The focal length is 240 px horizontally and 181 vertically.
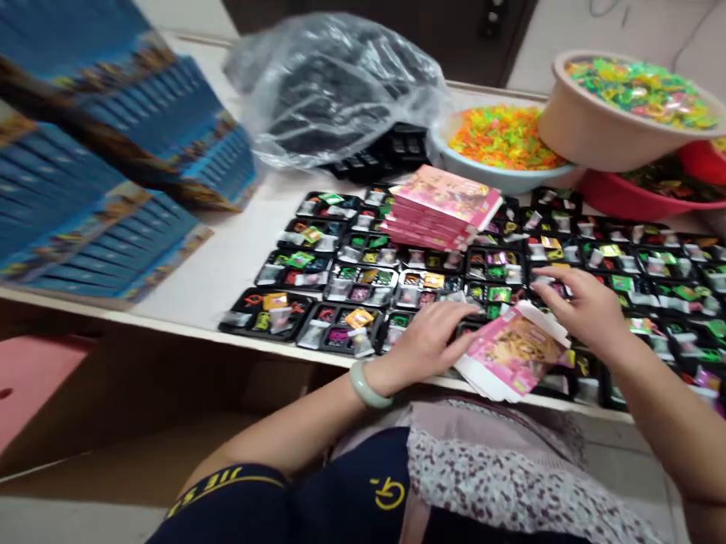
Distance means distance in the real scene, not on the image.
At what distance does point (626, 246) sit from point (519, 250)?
239 mm

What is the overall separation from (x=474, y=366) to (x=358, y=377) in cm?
16.4

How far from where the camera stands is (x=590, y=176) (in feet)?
1.388

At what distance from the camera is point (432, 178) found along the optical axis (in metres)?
0.340

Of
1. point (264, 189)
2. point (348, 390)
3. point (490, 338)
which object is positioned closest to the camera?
point (348, 390)

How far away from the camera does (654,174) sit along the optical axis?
1.193ft

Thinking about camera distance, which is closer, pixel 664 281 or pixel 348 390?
pixel 348 390

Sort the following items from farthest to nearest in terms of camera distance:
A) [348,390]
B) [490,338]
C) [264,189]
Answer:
[264,189] > [490,338] > [348,390]

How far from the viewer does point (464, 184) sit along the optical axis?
0.336 meters

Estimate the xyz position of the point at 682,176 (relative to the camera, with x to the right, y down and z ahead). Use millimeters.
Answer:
(656, -267, 336)

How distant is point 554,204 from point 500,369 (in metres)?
0.484

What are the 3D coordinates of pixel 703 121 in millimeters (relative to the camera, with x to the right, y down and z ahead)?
(557, -336, 255)

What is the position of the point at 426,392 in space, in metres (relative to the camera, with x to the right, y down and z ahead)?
(0.096, 0.235, 0.345)

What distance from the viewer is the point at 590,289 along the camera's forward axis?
0.198 m

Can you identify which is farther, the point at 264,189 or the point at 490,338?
the point at 264,189

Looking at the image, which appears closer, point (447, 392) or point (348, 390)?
point (348, 390)

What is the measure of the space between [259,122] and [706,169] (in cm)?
88.6

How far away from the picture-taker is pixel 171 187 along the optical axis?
541 mm

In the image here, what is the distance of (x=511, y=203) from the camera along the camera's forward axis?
1.585 ft

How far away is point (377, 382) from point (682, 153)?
771mm

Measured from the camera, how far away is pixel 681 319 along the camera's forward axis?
0.986ft

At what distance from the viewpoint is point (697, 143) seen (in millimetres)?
295

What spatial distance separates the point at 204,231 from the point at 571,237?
0.723 m
